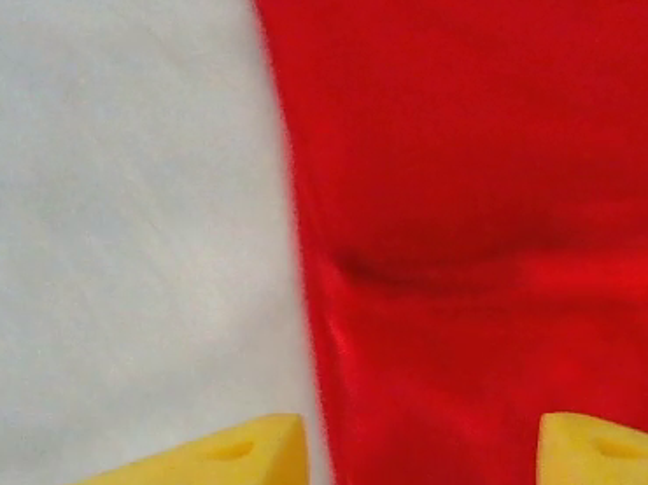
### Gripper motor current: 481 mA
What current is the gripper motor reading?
The gripper motor current reads 481 mA.

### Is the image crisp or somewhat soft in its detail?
The image is somewhat soft and slightly blurry, with little fine detail visible.

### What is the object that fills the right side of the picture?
It is a piece of smooth, bright red fabric with a soft crease across it.

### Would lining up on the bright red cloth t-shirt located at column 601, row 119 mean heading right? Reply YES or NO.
YES

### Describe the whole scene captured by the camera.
A red piece of cloth with a crease lies on the right, beside a plain whitish surface on the left. Two yellow gripper fingertips poke into view along the bottom edge, and nothing is held between them.

